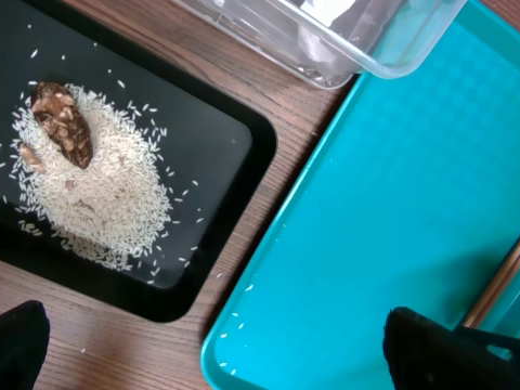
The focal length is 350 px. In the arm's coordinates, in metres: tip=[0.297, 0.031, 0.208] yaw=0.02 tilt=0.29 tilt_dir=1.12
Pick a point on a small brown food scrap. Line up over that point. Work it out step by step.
Small brown food scrap: at (59, 117)
Where the gripper would land: (183, 187)
Gap right in the picture ≈ -0.091 m
Gap up in the picture ≈ 0.057 m
Picture right, in the arm's axes = (cos(yaw), sin(yaw)) = (cos(0.02), sin(0.02)) = (1.000, 0.020)
Picture up, in the arm's axes = (-sin(yaw), cos(yaw)) = (-0.020, 1.000)
Move = gap right × picture right + gap up × picture up = -0.091 × (1.000, 0.020) + 0.057 × (-0.020, 1.000) = (-0.092, 0.055) m
Goal = tip + move = (0.297, 0.031) + (-0.092, 0.055) = (0.205, 0.086) m
Distance to move = √((-0.092)² + 0.055²) = 0.107 m
Already lined up (within 0.02 m)? 0.107 ≥ 0.02, so no
